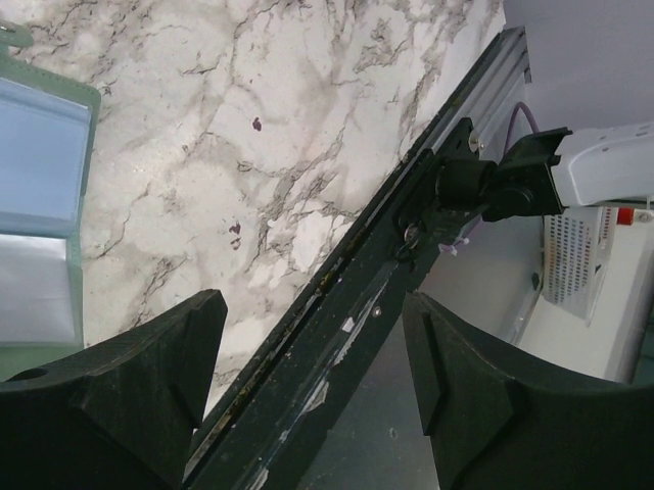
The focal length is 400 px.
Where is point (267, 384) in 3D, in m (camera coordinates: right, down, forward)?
(-0.056, 0.119, 0.354)

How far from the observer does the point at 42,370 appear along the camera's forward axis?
7.7cm

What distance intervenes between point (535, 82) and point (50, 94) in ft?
2.235

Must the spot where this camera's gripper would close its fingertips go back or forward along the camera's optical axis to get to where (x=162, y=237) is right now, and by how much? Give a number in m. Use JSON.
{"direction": "forward", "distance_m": 0.111}

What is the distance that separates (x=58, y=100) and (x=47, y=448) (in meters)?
0.202

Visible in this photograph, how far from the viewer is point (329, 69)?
0.341 m

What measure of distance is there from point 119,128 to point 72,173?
0.041m

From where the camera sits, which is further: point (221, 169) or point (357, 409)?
point (357, 409)

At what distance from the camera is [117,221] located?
0.780 feet

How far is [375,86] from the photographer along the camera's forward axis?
0.388 meters

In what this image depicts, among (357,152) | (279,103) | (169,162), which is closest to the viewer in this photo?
(169,162)

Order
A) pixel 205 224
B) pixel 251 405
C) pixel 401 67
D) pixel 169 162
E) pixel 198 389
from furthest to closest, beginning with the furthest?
pixel 401 67
pixel 251 405
pixel 205 224
pixel 169 162
pixel 198 389

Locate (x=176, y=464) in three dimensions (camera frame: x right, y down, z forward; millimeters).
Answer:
(-41, 57, 105)

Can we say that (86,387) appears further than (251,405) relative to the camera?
No

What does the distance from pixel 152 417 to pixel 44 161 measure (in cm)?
16.8

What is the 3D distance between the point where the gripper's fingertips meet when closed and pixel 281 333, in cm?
21.7

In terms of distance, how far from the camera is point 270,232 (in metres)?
0.325

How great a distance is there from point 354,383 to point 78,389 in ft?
1.324

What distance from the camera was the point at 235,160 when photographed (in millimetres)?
290

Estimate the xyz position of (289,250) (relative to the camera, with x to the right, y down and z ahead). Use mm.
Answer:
(-35, 1, 344)

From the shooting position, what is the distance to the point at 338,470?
0.451 m

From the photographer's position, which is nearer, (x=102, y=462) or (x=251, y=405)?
(x=102, y=462)

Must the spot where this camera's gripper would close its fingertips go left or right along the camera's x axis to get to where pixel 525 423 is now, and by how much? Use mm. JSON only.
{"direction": "right", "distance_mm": 36}

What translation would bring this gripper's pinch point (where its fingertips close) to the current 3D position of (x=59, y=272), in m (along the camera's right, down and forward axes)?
(-0.132, -0.008, 0.054)

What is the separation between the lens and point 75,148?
0.672ft

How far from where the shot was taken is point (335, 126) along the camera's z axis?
0.358 metres

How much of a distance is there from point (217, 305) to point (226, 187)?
164mm
